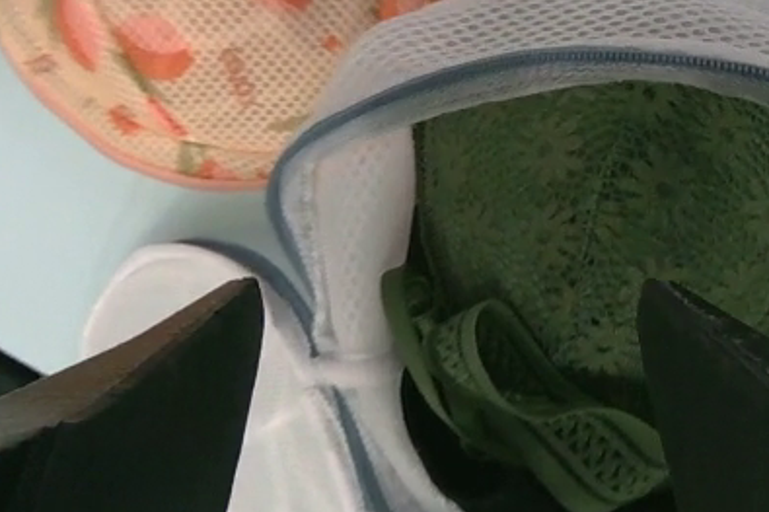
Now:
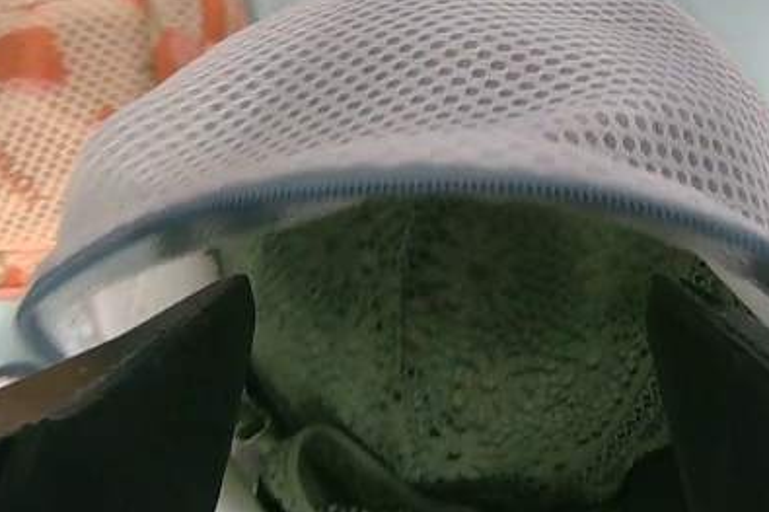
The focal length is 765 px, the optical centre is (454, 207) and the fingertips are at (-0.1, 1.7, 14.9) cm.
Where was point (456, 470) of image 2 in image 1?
[601, 362]
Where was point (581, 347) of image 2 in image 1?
[732, 275]
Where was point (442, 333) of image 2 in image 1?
[624, 235]
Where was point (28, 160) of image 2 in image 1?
[254, 69]
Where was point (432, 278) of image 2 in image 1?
[627, 187]
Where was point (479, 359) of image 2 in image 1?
[650, 263]
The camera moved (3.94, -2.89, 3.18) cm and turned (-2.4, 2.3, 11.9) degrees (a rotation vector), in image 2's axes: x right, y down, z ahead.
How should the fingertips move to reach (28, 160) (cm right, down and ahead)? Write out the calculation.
In image 1: (254, 69)
Lens distortion: small
Without the rotation = (254, 69) rotated by (2.4, -2.3, -11.9) degrees = (191, 82)
Parallax in x = 191 - 28 = 163 px
Pixels from centre = 191 - 454 = -263 px
Depth = (focal length × move right - pixels from centre × move ahead) / parallax = (765 × 3.94 - (-263) × 3.18) / 163 = (3014.1 - (-836.34)) / 163 = 3850.44 / 163 = 23.6 cm
Right of the camera ≈ -13.3 cm
Down from the camera ≈ -1.5 cm
From the fingertips = (right, down, depth) - fingertips = (-13.3, -1.5, 23.6) - (-0.1, 1.7, 14.9) = (-13.2, -3.2, 8.7) cm
Between the fingers? no
